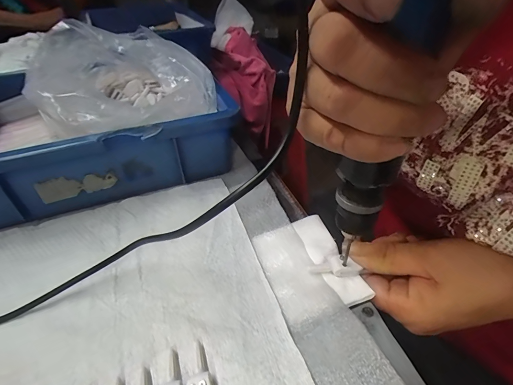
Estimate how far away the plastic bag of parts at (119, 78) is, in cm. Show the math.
Edge pixels: (23, 95), (205, 65)
Physical span ≈ 20.6 cm
Span in pixels = √((205 − 23)² + (95 − 65)²) = 184 px
Focal length ≈ 310 px
Depth = focal length × physical span ÷ span in pixels = 310 × 20.6 ÷ 184 = 34.7 cm
